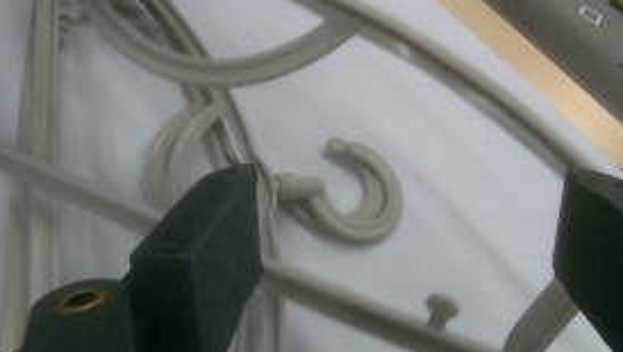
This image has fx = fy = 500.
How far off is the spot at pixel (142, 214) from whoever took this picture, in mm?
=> about 243 millimeters
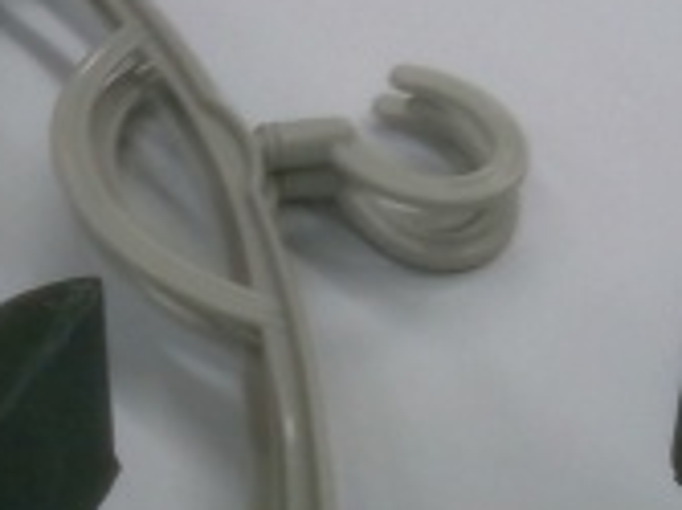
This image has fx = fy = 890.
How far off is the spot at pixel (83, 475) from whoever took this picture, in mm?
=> about 88 millimeters
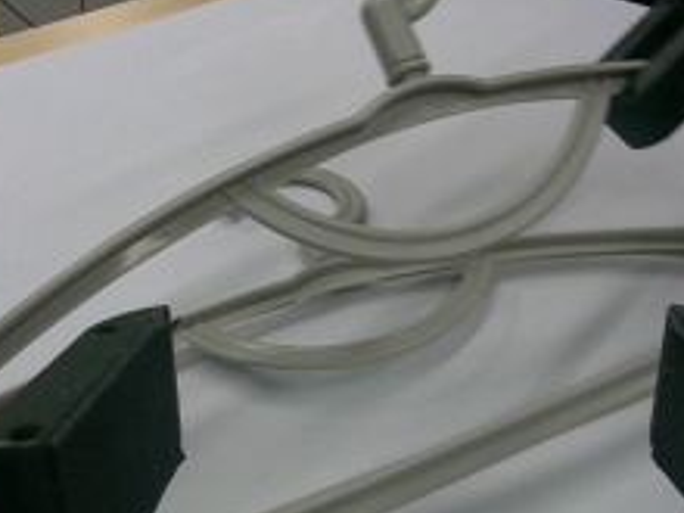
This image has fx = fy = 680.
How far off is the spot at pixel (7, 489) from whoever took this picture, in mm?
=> about 66 millimeters
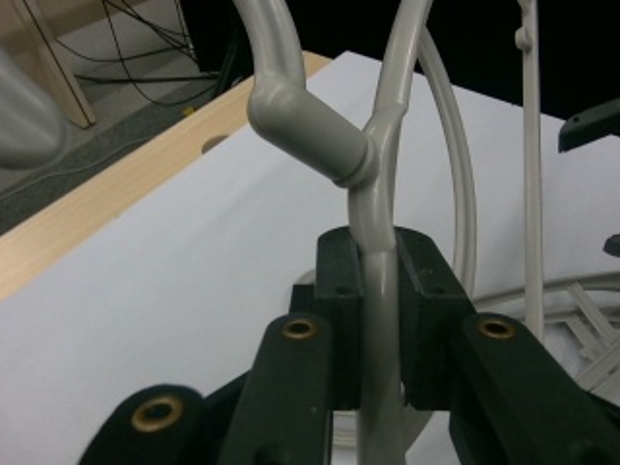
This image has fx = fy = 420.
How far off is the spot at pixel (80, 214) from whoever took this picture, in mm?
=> about 448 millimeters
